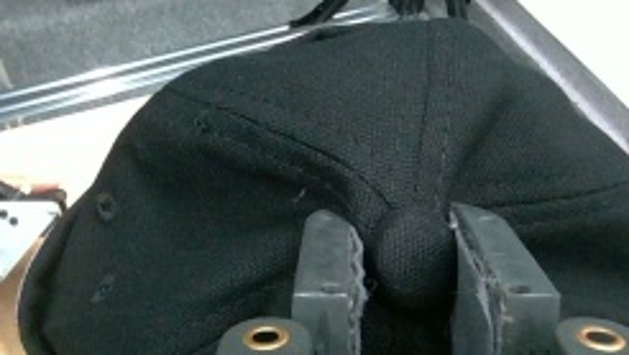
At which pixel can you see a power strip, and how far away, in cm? can't see any power strip
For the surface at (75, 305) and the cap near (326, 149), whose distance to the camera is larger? surface at (75, 305)
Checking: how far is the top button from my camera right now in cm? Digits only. 9.4
